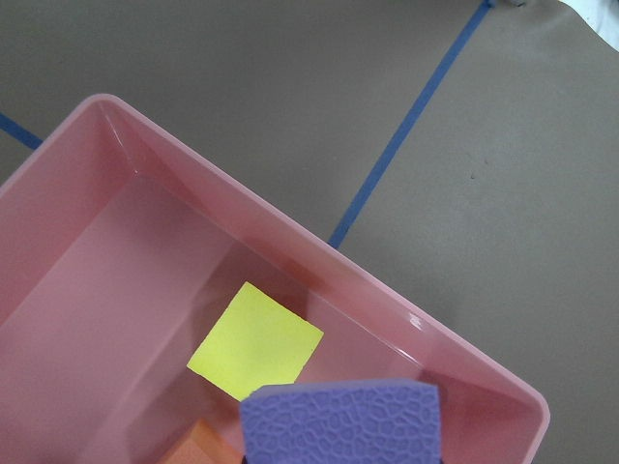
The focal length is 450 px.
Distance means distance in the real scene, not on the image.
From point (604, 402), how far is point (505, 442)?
16.5 cm

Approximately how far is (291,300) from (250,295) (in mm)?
68

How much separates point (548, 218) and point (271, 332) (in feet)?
0.901

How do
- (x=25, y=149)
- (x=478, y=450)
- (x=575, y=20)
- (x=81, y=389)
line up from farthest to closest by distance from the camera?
(x=575, y=20)
(x=25, y=149)
(x=81, y=389)
(x=478, y=450)

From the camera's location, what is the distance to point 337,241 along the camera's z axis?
0.365 meters

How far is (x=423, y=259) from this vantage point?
1.222 feet

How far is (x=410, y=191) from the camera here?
0.384 metres

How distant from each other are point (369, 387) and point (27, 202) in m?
0.233

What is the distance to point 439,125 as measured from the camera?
40.1 centimetres

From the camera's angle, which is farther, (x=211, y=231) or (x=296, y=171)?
(x=296, y=171)

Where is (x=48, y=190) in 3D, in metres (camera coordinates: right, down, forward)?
(-0.156, -0.026, 0.269)

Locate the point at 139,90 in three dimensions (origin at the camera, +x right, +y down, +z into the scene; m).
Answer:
(-0.138, -0.117, 0.366)

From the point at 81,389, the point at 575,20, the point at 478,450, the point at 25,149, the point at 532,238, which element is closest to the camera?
the point at 478,450

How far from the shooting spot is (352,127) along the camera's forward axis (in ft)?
1.273

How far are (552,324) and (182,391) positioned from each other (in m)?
0.304

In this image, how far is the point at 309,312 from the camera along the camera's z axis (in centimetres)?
34.5

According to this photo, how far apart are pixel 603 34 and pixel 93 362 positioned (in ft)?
1.831

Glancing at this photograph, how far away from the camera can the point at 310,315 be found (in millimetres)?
345

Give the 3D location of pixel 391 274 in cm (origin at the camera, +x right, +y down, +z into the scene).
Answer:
(6.7, 3.3, 36.6)

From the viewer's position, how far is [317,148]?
1.244 feet

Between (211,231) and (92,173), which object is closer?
(92,173)

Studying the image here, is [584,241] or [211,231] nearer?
[211,231]

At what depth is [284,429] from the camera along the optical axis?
0.384 feet
